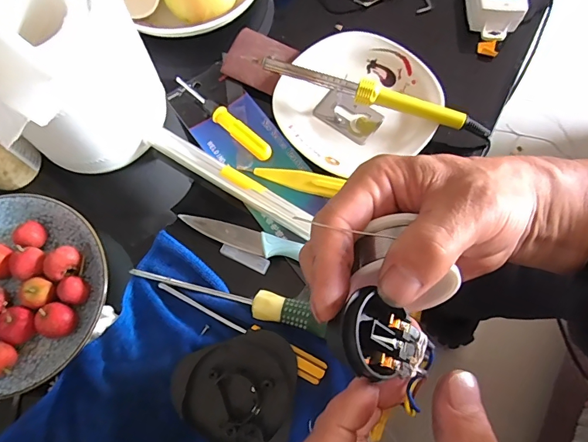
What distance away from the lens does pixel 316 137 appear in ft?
1.401

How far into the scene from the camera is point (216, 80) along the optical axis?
0.461 metres

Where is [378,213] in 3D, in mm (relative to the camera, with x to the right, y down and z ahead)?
(41, -3, 200)

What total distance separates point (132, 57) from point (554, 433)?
71.3 centimetres

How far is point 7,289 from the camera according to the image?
36.9 centimetres

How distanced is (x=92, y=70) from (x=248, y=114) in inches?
6.02

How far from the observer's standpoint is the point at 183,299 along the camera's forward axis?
369 millimetres

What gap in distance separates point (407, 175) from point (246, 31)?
1.111ft

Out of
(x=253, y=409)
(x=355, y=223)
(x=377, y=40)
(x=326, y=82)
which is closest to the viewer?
(x=355, y=223)

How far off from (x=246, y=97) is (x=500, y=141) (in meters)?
0.698

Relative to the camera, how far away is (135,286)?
37.5cm

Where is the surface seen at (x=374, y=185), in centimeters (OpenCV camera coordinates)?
(3.9, -1.6, 20.1)

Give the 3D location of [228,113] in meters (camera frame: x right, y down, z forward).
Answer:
(-0.067, -0.108, 0.427)

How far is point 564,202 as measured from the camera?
22.1 cm

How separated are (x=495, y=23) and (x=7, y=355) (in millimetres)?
587

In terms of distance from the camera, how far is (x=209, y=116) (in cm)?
44.0

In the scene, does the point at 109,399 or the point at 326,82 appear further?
the point at 326,82

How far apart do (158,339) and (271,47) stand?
327 millimetres

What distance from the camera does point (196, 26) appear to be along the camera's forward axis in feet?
1.455

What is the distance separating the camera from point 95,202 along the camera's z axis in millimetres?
492

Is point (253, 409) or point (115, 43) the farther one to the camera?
point (115, 43)

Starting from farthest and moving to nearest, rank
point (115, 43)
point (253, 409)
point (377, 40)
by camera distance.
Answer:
point (377, 40) > point (115, 43) > point (253, 409)

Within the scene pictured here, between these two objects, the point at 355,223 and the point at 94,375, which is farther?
the point at 94,375
